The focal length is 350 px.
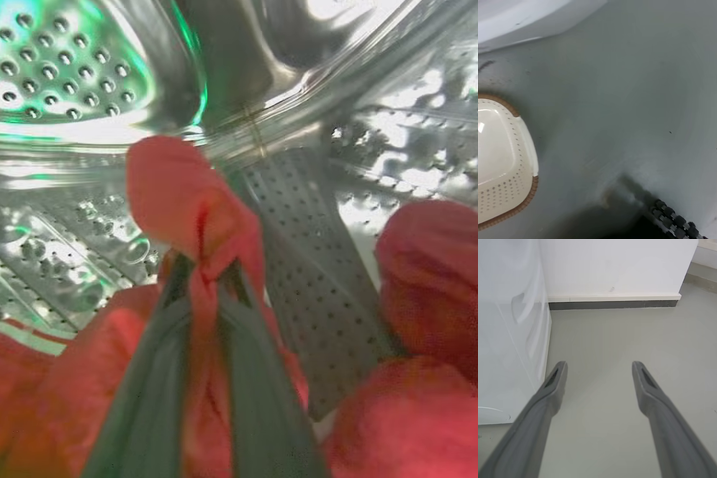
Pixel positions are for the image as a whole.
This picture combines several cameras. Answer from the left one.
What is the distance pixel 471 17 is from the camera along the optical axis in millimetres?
234

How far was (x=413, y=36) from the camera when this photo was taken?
248 mm

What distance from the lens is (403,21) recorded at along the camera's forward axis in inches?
9.61

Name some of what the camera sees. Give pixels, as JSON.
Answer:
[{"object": "clothes", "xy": [476, 330]}]

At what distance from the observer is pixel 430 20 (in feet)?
0.79

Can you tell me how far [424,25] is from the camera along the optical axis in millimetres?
242

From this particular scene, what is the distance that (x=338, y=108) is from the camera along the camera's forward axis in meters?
0.28

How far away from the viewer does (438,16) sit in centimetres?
23.8
